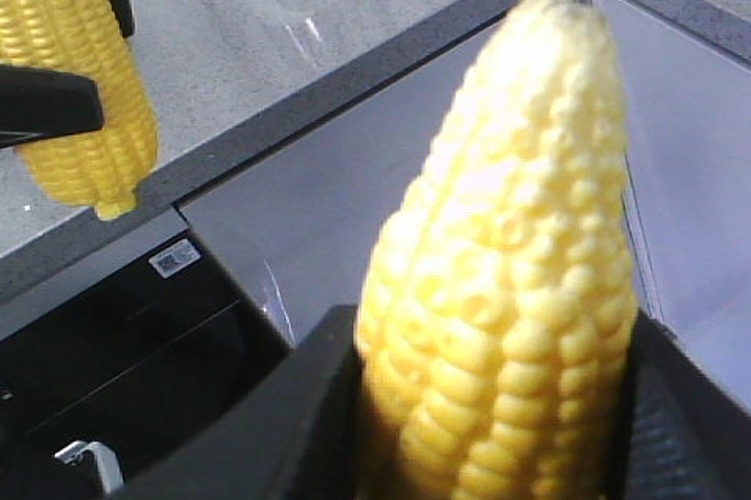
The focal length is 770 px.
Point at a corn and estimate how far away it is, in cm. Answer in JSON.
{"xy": [498, 310], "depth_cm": 9.0}
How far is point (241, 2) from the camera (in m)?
0.919
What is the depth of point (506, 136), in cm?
9.2
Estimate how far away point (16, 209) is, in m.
0.751
